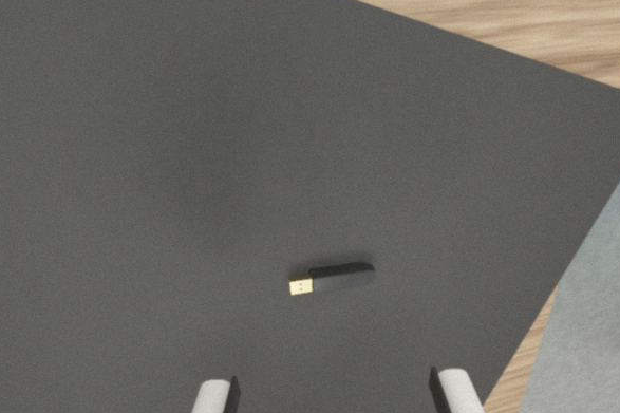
How far left or right of the fingertips is the point at (356,300)?

Right 1.7 cm

Operator question: how far should I jog the arm left/right and up/down to center on the point at (588,198)?
[a] left 16.9 cm / down 3.0 cm
[b] right 16.9 cm / down 3.0 cm
[c] left 16.9 cm / up 3.0 cm
[d] right 16.9 cm / up 3.0 cm

[d]

Test item: indicate whether the point at (524,40) is located left or right of the gripper.
[a] right
[b] left

[a]

